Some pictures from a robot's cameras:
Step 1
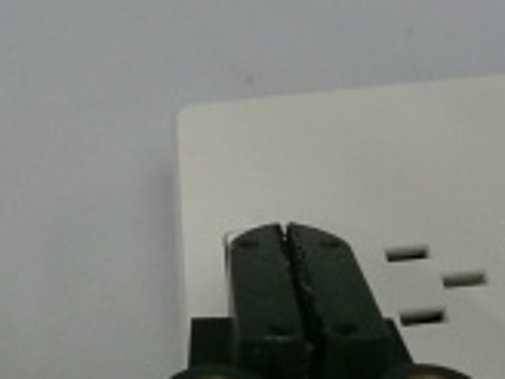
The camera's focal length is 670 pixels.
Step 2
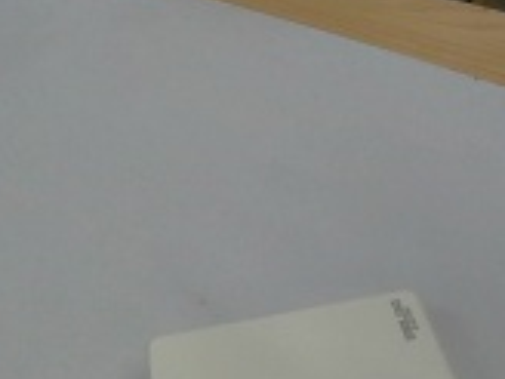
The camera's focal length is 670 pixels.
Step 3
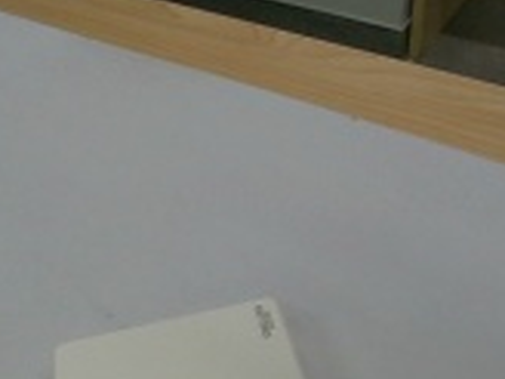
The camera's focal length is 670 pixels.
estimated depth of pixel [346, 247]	0.303 metres.
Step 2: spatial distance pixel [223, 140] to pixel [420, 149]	0.087 metres.
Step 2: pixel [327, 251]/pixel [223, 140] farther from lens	Pixel [223, 140].
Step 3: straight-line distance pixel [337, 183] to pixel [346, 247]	0.044 metres.
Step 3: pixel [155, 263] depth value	0.302 metres.
